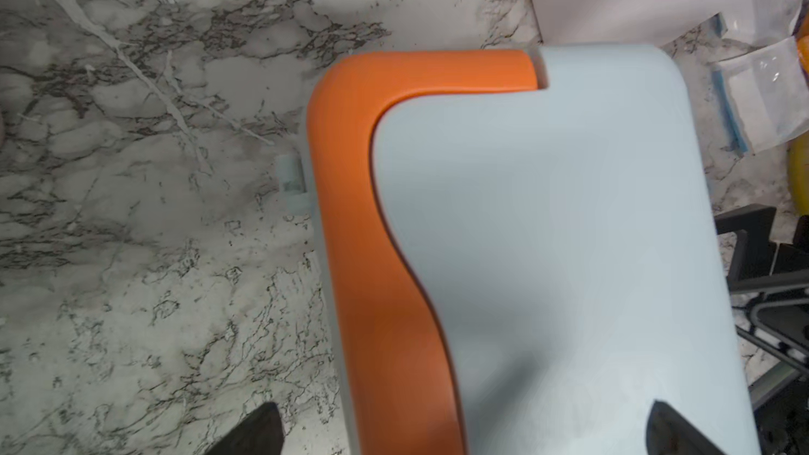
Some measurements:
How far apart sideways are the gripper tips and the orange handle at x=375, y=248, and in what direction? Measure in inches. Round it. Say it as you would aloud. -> One inch to the left
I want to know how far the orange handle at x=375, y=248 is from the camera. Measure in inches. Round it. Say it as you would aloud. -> Four inches
